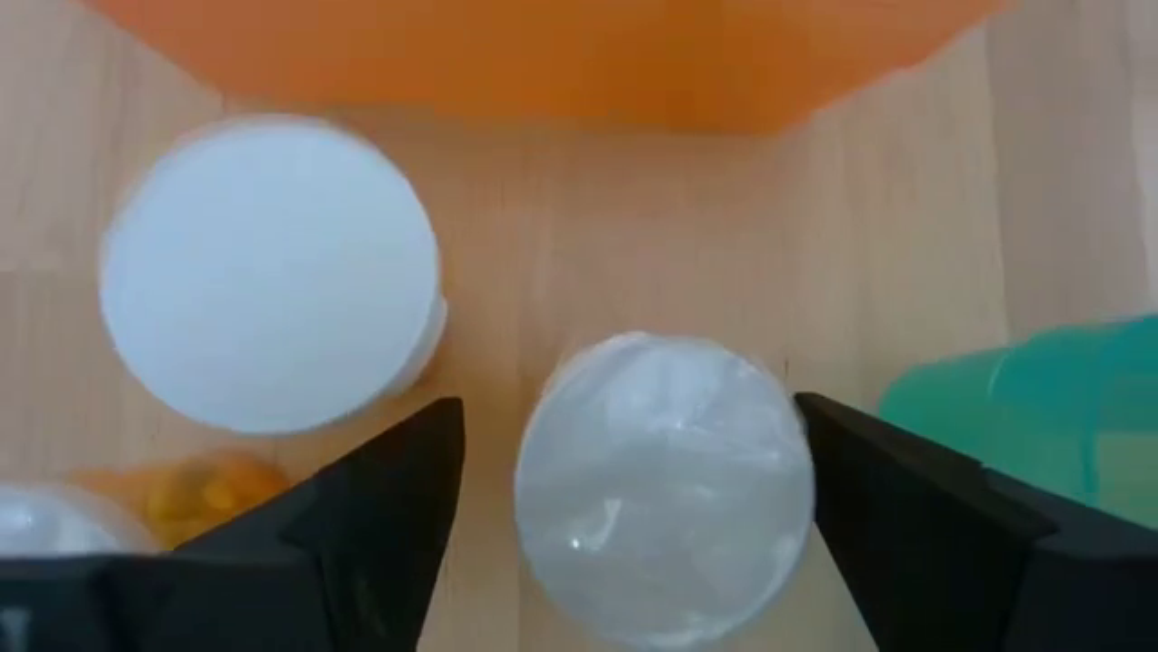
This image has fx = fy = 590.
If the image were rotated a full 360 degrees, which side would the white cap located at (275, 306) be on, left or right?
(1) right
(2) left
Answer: 2
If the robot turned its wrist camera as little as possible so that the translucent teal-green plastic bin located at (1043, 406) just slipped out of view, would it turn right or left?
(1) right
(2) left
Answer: 2
